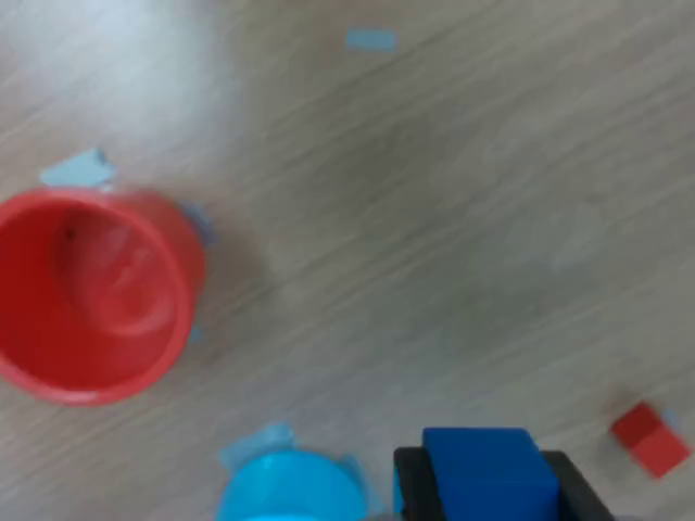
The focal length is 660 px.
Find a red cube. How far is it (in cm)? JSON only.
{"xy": [641, 429], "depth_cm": 35.5}
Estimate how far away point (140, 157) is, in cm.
33.2
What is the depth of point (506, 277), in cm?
35.1
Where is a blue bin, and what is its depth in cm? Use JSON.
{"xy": [283, 485], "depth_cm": 33.2}
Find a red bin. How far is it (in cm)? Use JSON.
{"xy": [102, 268], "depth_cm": 34.0}
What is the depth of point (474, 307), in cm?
35.5
